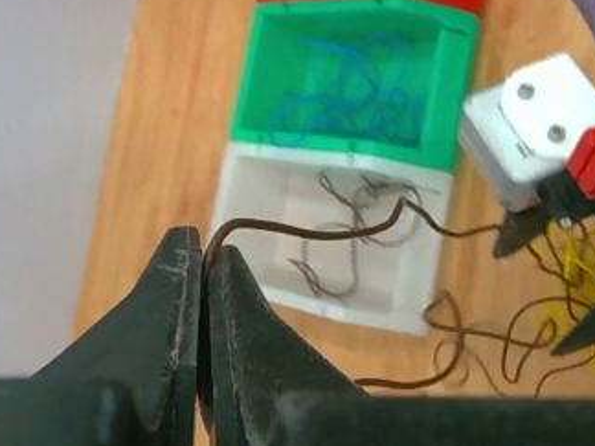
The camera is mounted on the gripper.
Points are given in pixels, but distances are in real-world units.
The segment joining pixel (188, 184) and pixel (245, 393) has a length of 72cm.
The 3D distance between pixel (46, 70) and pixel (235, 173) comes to 28cm.
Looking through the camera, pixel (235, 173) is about 66cm away.
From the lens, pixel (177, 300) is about 11cm away.
